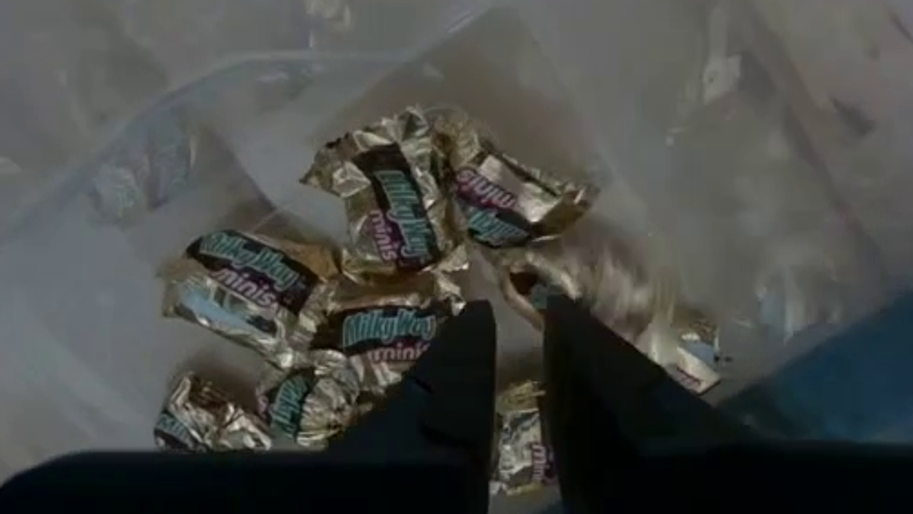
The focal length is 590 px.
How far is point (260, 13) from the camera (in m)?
0.166
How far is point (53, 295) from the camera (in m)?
0.195
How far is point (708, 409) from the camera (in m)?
0.065
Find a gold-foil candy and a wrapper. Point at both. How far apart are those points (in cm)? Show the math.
Gold-foil candy: at (204, 424), depth ≈ 18.7 cm
Wrapper: at (378, 168), depth ≈ 15.8 cm
Difference across the image ≈ 9.9 cm
Depth difference = 18.7 - 15.8 = 2.9 cm
Total distance = sqrt(difference across the image^2 + depth difference^2) = sqrt(9.9^2 + 2.9^2) = 10.3 cm
